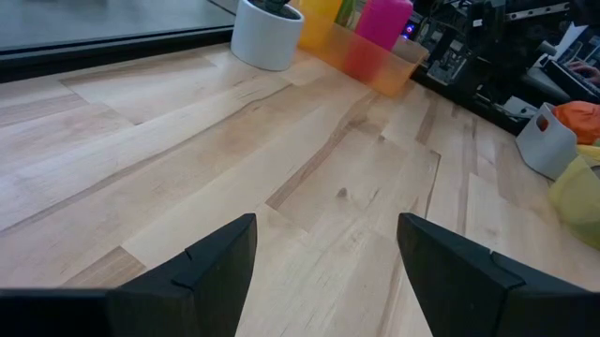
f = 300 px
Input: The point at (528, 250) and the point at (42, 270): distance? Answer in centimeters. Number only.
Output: 42.2
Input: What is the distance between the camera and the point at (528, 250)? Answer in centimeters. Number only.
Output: 32.9
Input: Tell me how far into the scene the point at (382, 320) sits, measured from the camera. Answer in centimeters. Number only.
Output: 20.6
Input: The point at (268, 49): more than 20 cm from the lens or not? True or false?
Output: True
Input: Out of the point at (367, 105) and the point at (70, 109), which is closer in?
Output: point at (70, 109)
